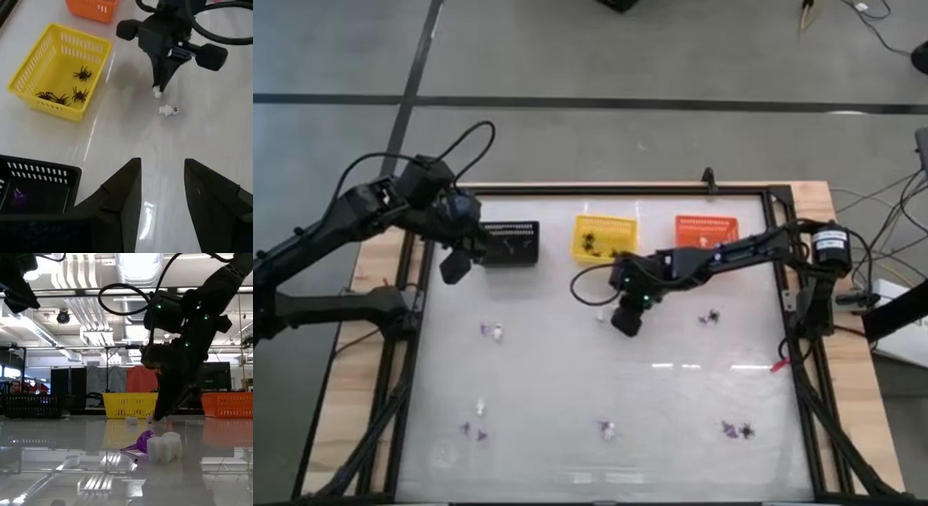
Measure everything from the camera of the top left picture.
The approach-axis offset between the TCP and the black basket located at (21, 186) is 16cm.
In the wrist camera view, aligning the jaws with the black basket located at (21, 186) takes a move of 17cm to the left and 12cm down.
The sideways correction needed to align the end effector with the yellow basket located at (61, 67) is 16cm to the left.
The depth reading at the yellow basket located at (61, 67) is 41cm.
